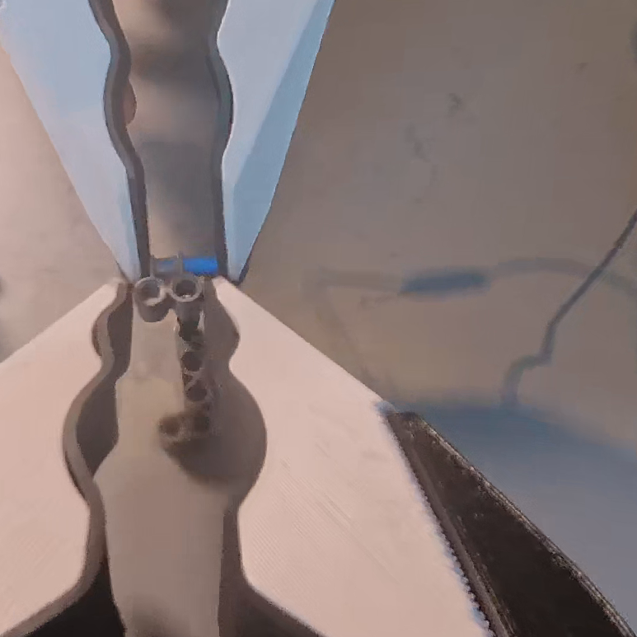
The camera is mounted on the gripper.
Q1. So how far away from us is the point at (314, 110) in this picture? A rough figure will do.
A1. 8 in.

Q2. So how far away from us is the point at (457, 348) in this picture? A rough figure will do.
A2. 7 in.

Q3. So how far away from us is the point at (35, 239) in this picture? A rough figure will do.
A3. 7 in.

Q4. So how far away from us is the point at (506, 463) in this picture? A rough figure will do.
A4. 7 in.

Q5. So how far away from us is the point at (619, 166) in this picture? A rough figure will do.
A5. 9 in.

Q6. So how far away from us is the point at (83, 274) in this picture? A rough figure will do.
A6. 7 in.

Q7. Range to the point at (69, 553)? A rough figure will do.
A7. 3 in.

